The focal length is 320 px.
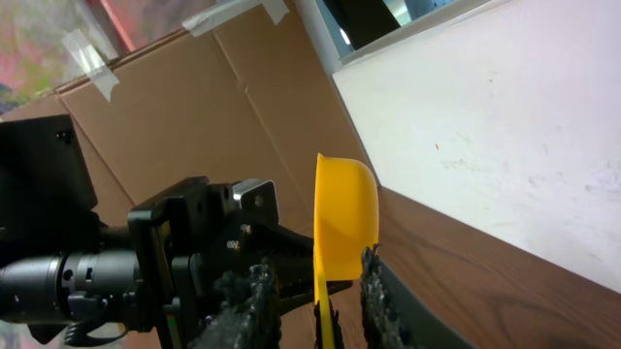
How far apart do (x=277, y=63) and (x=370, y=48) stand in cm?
25.3

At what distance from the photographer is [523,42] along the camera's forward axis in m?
0.319

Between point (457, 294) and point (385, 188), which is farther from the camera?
point (385, 188)

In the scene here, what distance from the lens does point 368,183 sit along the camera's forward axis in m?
0.148

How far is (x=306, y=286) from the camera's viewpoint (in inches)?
6.47

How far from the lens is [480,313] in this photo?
415 mm

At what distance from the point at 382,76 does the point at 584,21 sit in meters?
0.359

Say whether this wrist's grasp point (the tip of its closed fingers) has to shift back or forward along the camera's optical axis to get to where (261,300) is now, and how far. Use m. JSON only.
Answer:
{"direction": "back", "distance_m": 0.017}

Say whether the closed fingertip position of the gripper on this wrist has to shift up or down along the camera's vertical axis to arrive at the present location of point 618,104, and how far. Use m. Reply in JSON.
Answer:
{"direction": "up", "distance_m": 0.094}

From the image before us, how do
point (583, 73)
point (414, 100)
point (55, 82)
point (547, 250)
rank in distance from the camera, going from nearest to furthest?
point (583, 73) < point (547, 250) < point (414, 100) < point (55, 82)

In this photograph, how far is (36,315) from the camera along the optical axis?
17.2cm

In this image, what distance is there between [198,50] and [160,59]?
8.8 cm

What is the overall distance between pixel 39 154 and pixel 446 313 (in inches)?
18.97

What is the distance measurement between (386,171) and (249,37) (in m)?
0.482

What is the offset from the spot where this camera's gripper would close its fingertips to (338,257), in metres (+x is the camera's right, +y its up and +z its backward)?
(0.013, -0.001, -0.037)

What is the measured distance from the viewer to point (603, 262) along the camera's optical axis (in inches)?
14.22

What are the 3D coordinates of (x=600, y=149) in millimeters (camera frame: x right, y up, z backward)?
(283, 22, -301)

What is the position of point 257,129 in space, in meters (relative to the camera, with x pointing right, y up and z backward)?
(-0.128, 0.112, -0.811)

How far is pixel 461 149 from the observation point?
0.496 m

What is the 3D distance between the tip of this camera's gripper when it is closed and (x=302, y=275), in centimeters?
7.3

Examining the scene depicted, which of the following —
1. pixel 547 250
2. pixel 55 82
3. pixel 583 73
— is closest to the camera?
pixel 583 73

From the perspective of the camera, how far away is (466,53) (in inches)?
15.47

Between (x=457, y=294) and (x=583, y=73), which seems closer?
(x=583, y=73)

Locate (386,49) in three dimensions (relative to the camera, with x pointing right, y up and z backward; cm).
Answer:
(14.0, 21.7, -55.4)

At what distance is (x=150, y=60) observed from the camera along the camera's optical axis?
722 mm

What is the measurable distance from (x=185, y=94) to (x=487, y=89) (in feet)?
2.088

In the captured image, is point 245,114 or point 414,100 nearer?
point 414,100
